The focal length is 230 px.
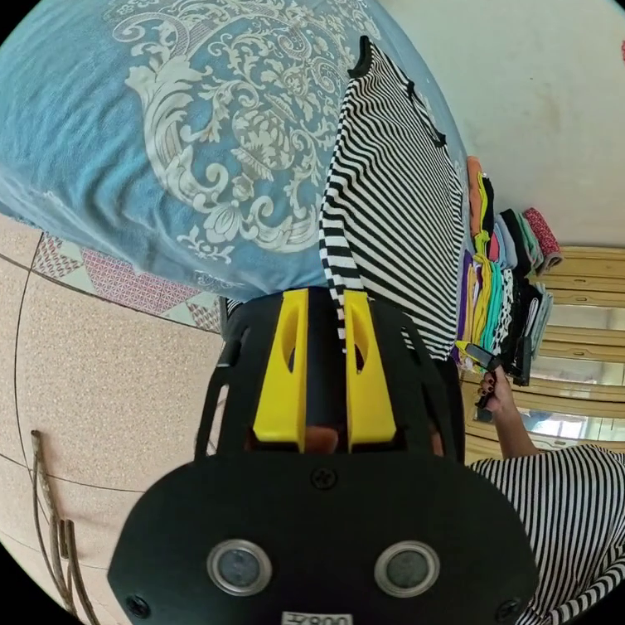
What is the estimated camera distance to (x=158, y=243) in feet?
0.833

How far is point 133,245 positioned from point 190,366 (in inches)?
28.36

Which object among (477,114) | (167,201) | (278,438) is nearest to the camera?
(278,438)

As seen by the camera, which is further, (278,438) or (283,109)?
(283,109)

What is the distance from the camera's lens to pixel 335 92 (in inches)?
11.16

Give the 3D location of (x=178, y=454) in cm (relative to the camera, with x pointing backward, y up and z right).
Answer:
(-81.6, -62.0, -58.8)

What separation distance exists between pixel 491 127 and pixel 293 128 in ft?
4.511

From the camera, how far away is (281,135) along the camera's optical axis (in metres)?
0.229

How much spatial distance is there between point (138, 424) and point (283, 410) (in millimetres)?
1010

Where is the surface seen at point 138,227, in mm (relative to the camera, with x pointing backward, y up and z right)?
(-215, 94, -202)

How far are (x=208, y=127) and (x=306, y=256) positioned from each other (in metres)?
0.184

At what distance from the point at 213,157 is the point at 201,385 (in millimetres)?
916

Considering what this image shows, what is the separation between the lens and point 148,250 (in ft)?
0.866

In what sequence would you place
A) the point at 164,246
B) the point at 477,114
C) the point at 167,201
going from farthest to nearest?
the point at 477,114, the point at 164,246, the point at 167,201

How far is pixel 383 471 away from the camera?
4.9 centimetres

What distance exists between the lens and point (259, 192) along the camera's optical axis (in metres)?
0.219

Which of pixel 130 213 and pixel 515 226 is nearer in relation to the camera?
pixel 130 213

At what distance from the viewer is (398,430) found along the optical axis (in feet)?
0.208

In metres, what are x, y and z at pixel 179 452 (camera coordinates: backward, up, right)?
(-0.819, -0.608, -0.583)

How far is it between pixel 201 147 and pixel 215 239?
9.6 cm

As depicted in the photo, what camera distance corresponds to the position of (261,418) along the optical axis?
6.7 cm

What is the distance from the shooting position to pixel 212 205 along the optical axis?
0.197 meters
